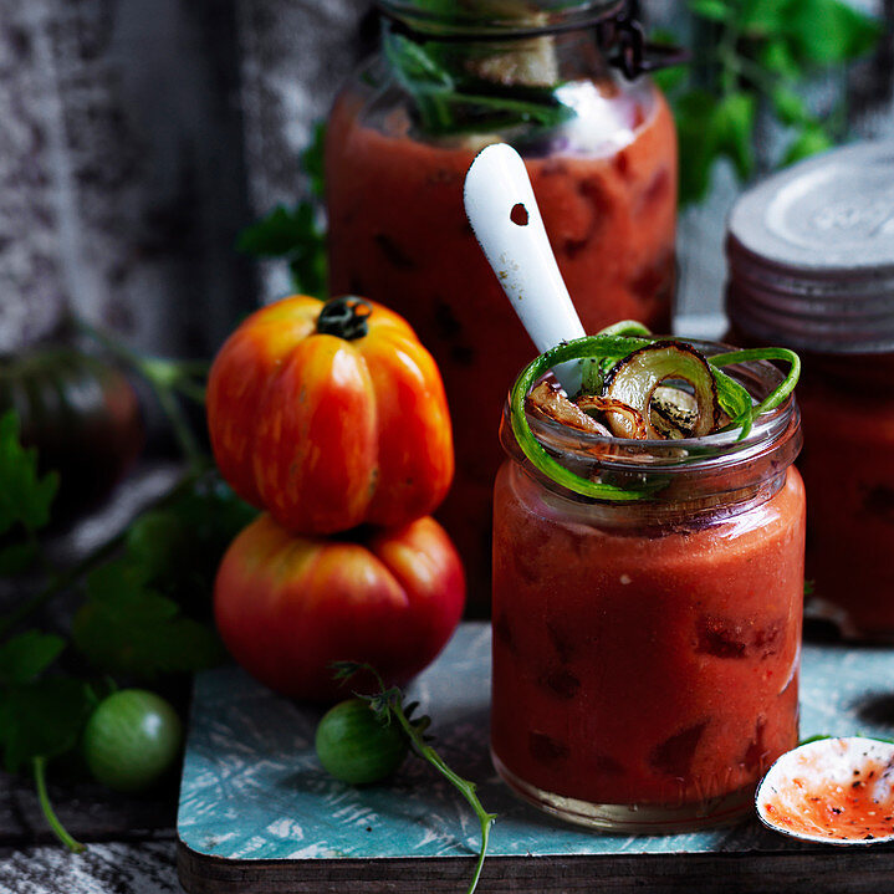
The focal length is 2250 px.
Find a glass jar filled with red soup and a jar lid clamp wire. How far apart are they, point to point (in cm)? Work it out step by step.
Glass jar filled with red soup: pixel (468, 100), depth ≈ 55.3 cm
Jar lid clamp wire: pixel (606, 26), depth ≈ 57.3 cm
Difference across the image ≈ 4.0 cm
Depth difference = 57.3 − 55.3 = 2.0 cm
Straight-line distance = √(difference across the image² + depth difference²) = √(4.0² + 2.0²) = 4.5 cm
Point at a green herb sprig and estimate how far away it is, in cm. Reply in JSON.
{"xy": [757, 36], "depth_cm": 67.7}
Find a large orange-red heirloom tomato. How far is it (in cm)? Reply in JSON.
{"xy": [337, 603], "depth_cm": 52.6}
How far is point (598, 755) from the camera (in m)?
0.495
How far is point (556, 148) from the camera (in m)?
0.547
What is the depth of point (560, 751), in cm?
49.9
